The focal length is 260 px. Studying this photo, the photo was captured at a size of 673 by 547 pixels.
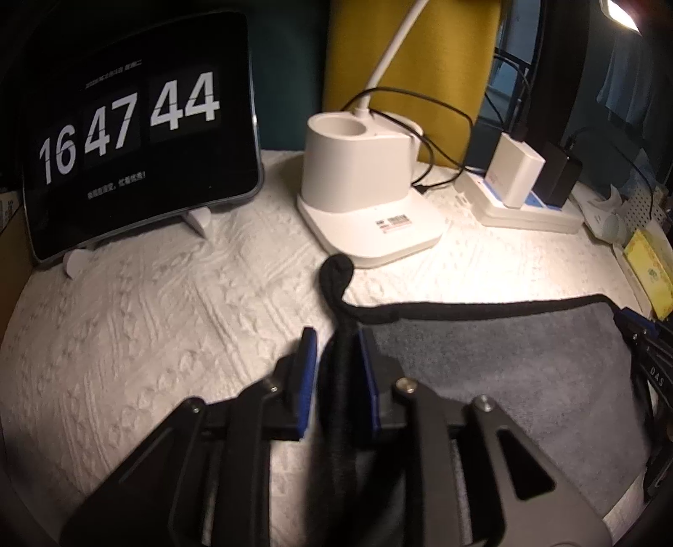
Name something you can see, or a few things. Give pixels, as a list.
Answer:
- tablet clock (131, 139)

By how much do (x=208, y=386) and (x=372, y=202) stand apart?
0.162 metres

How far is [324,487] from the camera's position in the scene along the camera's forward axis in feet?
0.274

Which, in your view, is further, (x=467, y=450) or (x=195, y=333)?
(x=195, y=333)

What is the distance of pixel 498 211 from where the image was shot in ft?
0.660

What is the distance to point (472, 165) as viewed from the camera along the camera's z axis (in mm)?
252

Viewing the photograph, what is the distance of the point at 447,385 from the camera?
4.35 inches

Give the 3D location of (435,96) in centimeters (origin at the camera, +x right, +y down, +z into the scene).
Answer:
(8.9, -15.5, 17.8)

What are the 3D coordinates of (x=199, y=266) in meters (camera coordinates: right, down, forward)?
(-0.090, -0.004, 0.155)

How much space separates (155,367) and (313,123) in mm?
179

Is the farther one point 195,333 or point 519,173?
point 519,173

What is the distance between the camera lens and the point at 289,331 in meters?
0.133

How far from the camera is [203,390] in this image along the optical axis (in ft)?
0.351

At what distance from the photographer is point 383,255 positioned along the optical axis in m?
0.165

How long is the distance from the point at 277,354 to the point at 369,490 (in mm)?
81

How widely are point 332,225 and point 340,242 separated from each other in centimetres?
1.7

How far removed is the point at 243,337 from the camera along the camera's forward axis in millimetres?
128

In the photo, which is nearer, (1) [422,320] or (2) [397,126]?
(1) [422,320]
